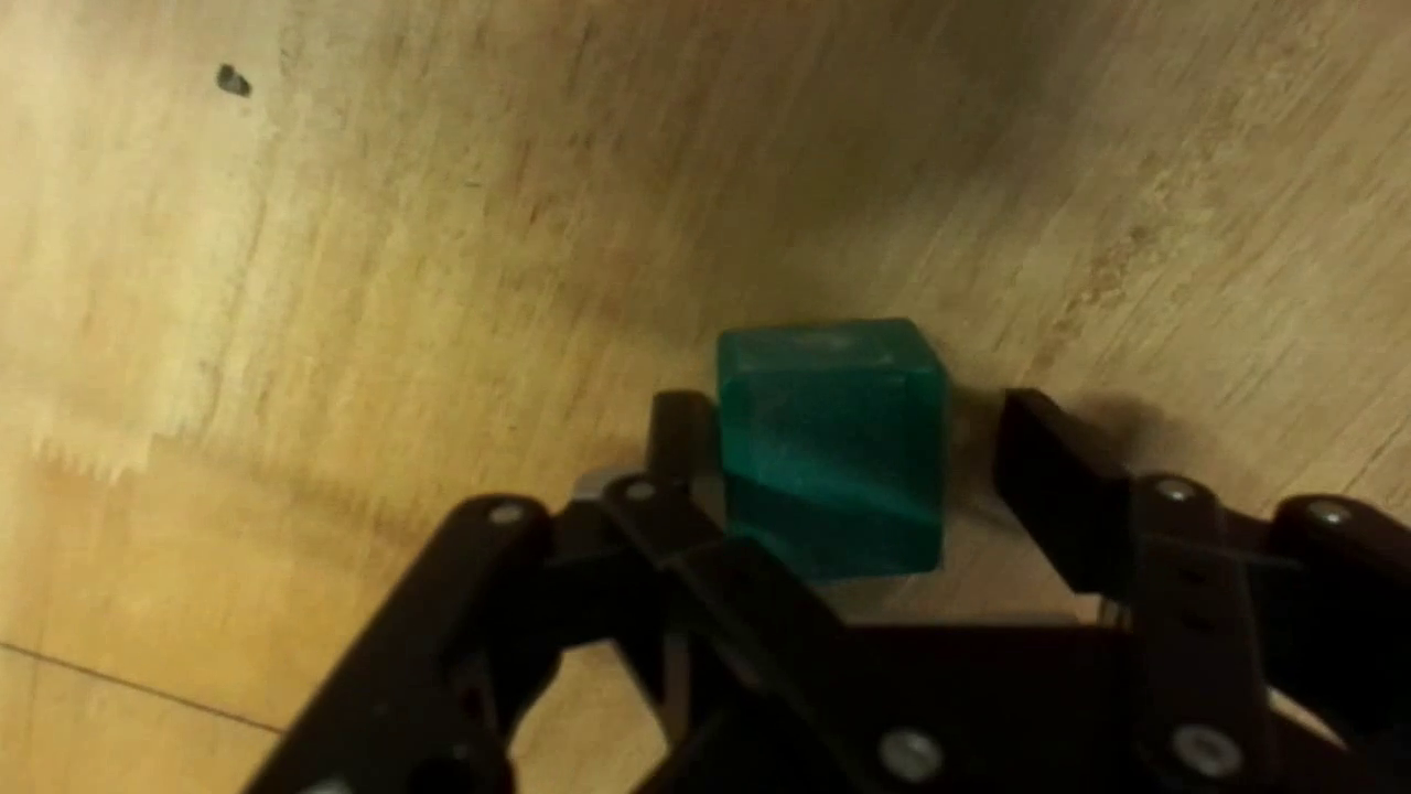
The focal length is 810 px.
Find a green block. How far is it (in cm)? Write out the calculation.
Position in the image: (830, 389)
Opposite edges: (829, 324), (844, 577)
Span in the image = sqrt((844 - 829)^2 + (577 - 324)^2) = 253 px
Physical span ≈ 4.8 cm
Distance = focal length * physical span / span in the image = 810 * 4.8 / 253 = 15.4 cm
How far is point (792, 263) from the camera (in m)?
0.16
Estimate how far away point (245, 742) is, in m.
0.21
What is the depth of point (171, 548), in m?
0.19
